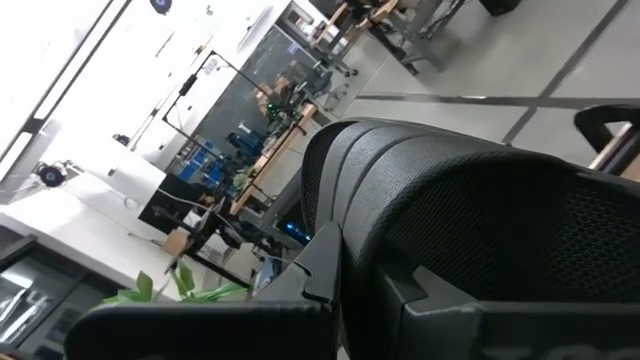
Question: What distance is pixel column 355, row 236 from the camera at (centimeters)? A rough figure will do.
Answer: 8 cm

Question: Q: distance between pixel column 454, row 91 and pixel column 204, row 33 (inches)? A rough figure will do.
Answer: 117 in

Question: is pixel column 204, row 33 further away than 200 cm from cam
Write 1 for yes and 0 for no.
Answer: 1

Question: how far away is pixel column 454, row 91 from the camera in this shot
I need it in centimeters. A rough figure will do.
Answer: 269 cm

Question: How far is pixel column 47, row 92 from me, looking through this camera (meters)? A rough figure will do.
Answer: 2.36 m

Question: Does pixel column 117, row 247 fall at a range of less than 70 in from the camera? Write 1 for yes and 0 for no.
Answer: 0

